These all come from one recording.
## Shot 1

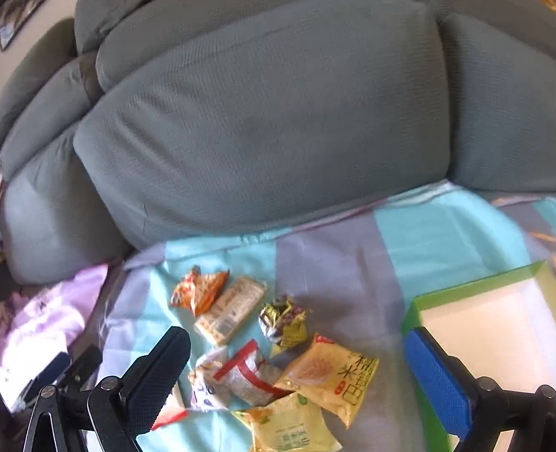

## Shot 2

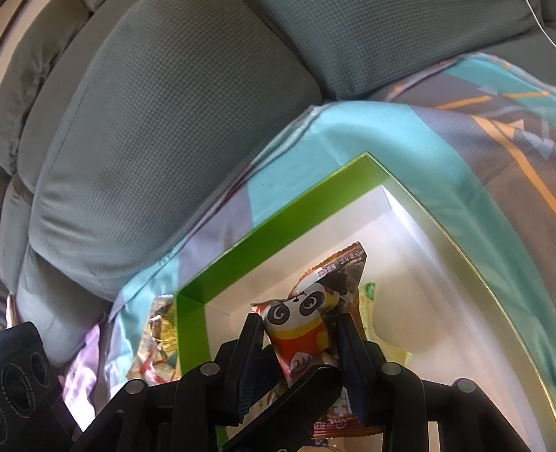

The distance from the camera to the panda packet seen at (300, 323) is 0.10 m.
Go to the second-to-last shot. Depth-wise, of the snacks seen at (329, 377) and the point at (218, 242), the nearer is the snacks seen at (329, 377).
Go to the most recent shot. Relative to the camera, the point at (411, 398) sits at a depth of 0.06 m.
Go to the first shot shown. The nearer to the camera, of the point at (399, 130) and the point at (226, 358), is the point at (226, 358).
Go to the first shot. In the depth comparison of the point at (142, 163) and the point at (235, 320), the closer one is the point at (235, 320).
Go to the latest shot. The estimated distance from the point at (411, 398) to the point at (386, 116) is 0.28 m.
